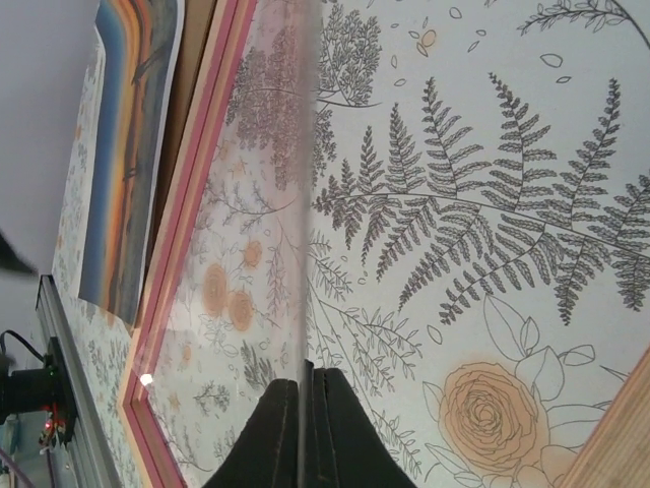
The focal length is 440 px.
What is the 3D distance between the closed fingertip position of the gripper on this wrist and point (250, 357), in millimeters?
194

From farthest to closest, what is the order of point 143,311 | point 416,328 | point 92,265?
point 92,265
point 143,311
point 416,328

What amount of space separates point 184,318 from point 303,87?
0.685ft

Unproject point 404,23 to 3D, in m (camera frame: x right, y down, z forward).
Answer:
(0.037, -0.104, 0.210)

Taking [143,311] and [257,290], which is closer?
[257,290]

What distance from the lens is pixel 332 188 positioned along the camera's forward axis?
0.776 ft

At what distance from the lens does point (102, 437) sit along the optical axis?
491 millimetres

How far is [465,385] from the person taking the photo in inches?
6.75

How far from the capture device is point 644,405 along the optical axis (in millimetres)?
132

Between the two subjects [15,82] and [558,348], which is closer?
[558,348]

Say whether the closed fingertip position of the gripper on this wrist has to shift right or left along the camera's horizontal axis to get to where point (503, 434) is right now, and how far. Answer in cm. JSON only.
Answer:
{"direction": "right", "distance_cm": 6.9}

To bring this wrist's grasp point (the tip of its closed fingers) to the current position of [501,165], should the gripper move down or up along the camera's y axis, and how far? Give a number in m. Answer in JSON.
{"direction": "up", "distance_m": 0.064}

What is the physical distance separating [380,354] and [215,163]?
209 millimetres

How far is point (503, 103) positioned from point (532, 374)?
100 mm

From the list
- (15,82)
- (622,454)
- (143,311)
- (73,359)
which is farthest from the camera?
(15,82)

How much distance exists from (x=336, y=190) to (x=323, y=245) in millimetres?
30

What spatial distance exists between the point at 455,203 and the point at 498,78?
50 mm

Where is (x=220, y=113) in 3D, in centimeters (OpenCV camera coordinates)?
(-8.2, -10.2, 33.6)

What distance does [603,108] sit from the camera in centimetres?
14.6

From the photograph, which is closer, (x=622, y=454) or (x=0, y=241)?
(x=622, y=454)

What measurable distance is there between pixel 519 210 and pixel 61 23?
844 millimetres

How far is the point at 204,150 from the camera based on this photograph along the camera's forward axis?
1.129ft

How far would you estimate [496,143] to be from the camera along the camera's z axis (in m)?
0.171

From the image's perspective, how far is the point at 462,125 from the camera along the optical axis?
0.599 ft

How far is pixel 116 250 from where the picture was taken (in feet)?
1.582

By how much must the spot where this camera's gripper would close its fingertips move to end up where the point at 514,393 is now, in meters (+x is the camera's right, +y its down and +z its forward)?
(0.072, 0.018, 0.063)

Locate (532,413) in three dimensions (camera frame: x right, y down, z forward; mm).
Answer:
(71, 58, 153)
